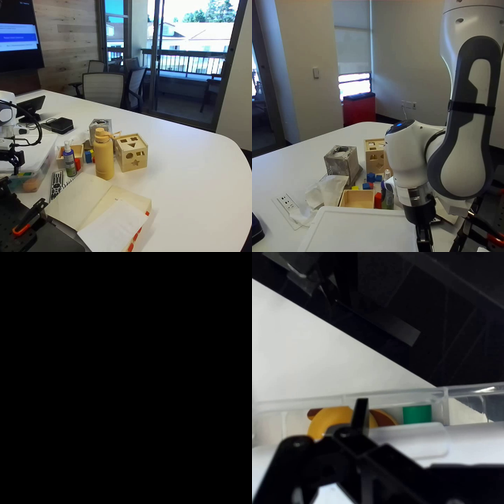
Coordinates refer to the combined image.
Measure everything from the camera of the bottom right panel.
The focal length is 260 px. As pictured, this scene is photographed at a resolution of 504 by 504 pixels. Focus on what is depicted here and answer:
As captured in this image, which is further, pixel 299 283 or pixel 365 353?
pixel 365 353

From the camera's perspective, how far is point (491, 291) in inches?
5.12

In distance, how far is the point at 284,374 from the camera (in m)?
0.263

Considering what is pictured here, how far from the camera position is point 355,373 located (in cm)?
27.1

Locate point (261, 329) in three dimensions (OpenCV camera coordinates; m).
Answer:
(-0.114, -0.048, 0.257)

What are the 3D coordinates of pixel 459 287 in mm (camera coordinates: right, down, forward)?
(43, -48, 134)

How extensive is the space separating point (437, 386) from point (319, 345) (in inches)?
30.27

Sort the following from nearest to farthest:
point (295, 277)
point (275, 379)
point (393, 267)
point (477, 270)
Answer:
point (477, 270)
point (295, 277)
point (275, 379)
point (393, 267)

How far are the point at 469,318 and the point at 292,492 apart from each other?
99.3 cm

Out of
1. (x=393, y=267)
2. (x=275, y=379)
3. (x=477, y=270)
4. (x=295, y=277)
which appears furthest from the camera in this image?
(x=393, y=267)

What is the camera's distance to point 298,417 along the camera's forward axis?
0.267 m

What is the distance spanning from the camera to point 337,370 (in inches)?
10.59

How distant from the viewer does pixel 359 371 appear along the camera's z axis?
272 millimetres

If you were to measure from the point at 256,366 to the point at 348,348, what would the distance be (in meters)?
0.091

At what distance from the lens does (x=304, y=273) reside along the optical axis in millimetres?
158

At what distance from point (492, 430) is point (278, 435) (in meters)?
0.207

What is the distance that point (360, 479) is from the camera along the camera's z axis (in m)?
0.098

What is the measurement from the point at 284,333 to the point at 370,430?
6.02 inches

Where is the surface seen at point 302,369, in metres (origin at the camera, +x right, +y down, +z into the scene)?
(-0.077, -0.009, 0.265)

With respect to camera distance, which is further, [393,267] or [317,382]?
[393,267]

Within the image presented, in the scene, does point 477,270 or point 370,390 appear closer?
point 477,270

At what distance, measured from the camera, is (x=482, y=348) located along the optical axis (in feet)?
3.184

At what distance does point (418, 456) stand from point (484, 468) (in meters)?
0.058
